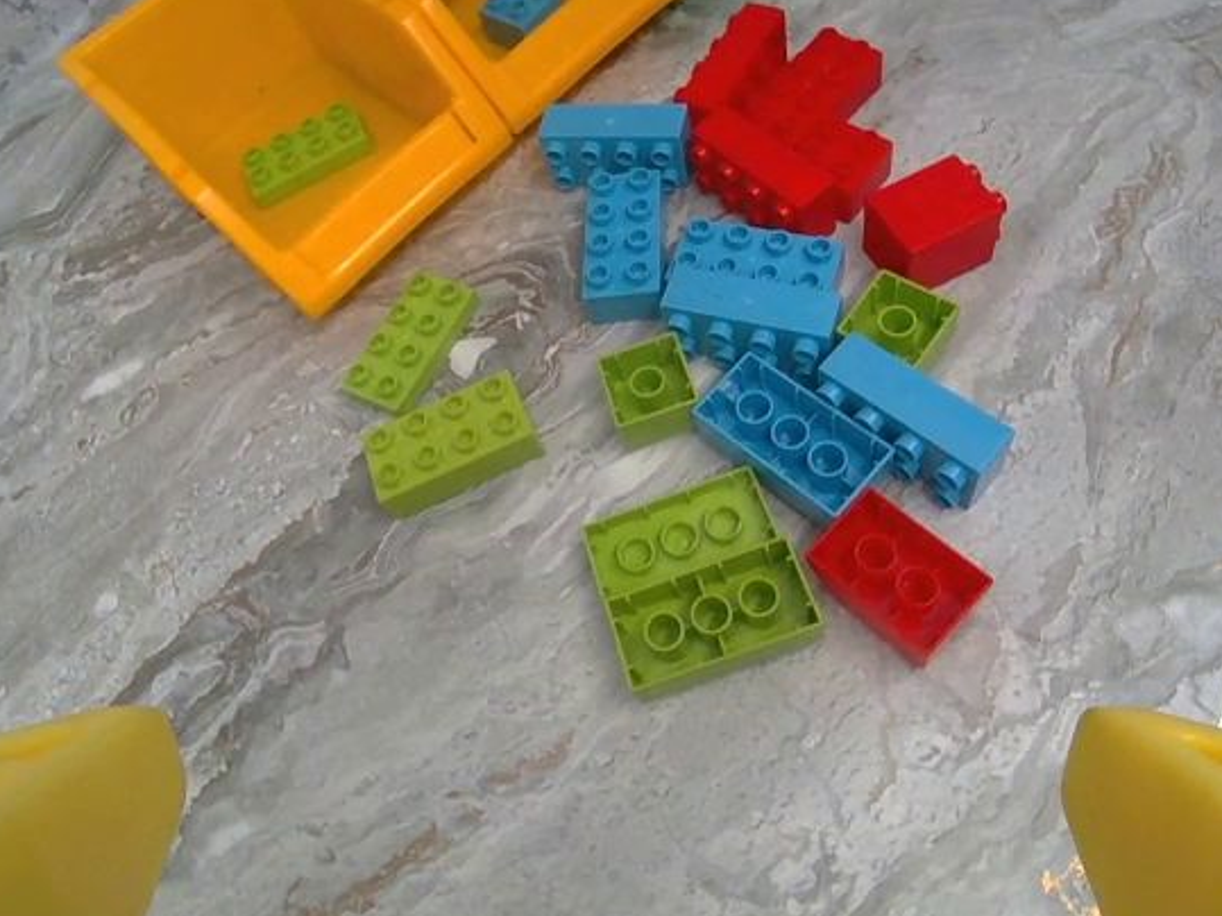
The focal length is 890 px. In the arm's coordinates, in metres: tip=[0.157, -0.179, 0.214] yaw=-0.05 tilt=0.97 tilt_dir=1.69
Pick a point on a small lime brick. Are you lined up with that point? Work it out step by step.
Small lime brick: pixel (327, 141)
Going straight down, the gripper lands at: (775, 857)
Error right in the picture ~ -0.193 m
Error up in the picture ~ 0.322 m
Picture right, in the arm's axes = (cos(yaw), sin(yaw)) = (cos(-0.05), sin(-0.05)) = (0.999, -0.050)
Picture up, in the arm's axes = (-sin(yaw), cos(yaw)) = (0.050, 0.999)
Move = error right * picture right + error up * picture up = -0.193 * (0.999, -0.050) + 0.322 * (0.050, 0.999) = (-0.177, 0.331) m
New position = tip + move = (0.157, -0.179) + (-0.177, 0.331) = (-0.020, 0.152) m
Distance to move = sqrt((-0.177)**2 + 0.331**2) = 0.375 m
Lined up (within 0.02 m)? 0.375 >= 0.02, so no
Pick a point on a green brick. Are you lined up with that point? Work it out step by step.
Green brick: pixel (393, 377)
Going straight down, the gripper lands at: (775, 857)
Error right in the picture ~ -0.139 m
Error up in the picture ~ 0.177 m
Picture right, in the arm's axes = (cos(yaw), sin(yaw)) = (cos(-0.05), sin(-0.05)) = (0.999, -0.050)
Picture up, in the arm's axes = (-sin(yaw), cos(yaw)) = (0.050, 0.999)
Move = error right * picture right + error up * picture up = -0.139 * (0.999, -0.050) + 0.177 * (0.050, 0.999) = (-0.130, 0.184) m
New position = tip + move = (0.157, -0.179) + (-0.130, 0.184) = (0.027, 0.005) m
Distance to move = sqrt((-0.130)**2 + 0.184**2) = 0.225 m
Lined up (within 0.02 m)? 0.225 >= 0.02, so no
